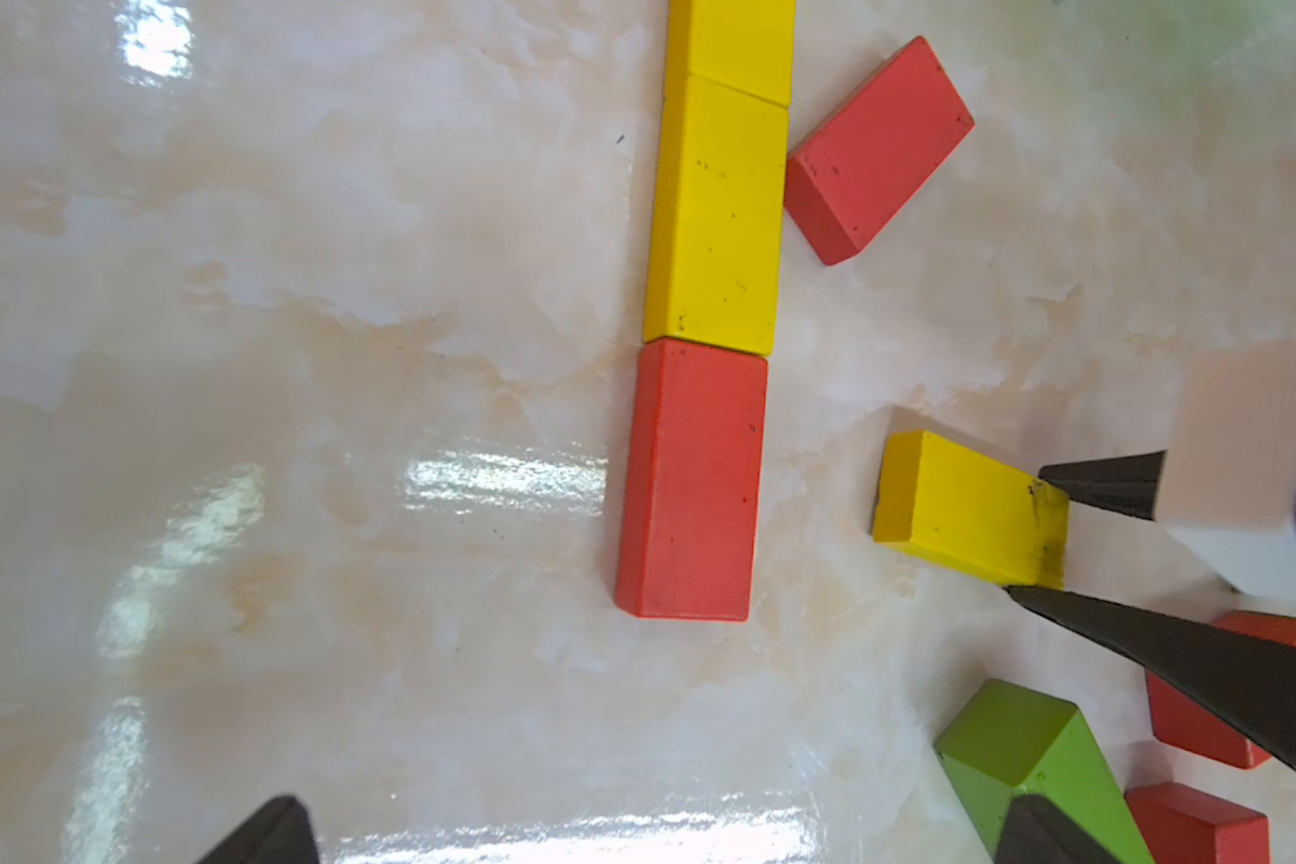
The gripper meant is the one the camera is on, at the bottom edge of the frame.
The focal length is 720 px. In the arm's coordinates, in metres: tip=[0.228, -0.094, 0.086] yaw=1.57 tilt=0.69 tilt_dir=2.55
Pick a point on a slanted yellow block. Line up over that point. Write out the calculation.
Slanted yellow block: at (967, 510)
Going straight down, the gripper lands at: (527, 689)
Gap right in the image ≈ 0.119 m
Gap up in the image ≈ 0.035 m
Image right, in the arm's axes = (cos(yaw), sin(yaw)) = (cos(1.57), sin(1.57)) = (0.001, 1.000)
Image up, in the arm's axes = (-sin(yaw), cos(yaw)) = (-1.000, 0.001)
Move = gap right * image right + gap up * image up = 0.119 * (0.001, 1.000) + 0.035 * (-1.000, 0.001) = (-0.035, 0.119) m
Goal = tip + move = (0.228, -0.094) + (-0.035, 0.119) = (0.193, 0.025) m
Length of the move = sqrt((-0.035)^2 + 0.119^2) = 0.124 m
Lined up before moving (within 0.02 m)? 0.124 >= 0.02, so no
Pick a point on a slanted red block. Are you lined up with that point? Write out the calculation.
Slanted red block: at (1197, 736)
Going straight down, the gripper lands at: (527, 689)
Gap right in the image ≈ 0.218 m
Gap up in the image ≈ -0.036 m
Image right, in the arm's axes = (cos(yaw), sin(yaw)) = (cos(1.57), sin(1.57)) = (0.001, 1.000)
Image up, in the arm's axes = (-sin(yaw), cos(yaw)) = (-1.000, 0.001)
Move = gap right * image right + gap up * image up = 0.218 * (0.001, 1.000) + (-0.036) * (-1.000, 0.001) = (0.036, 0.218) m
Goal = tip + move = (0.228, -0.094) + (0.036, 0.218) = (0.264, 0.124) m
Length of the move = sqrt(0.036^2 + 0.218^2) = 0.221 m
Lined up (within 0.02 m)? 0.221 >= 0.02, so no
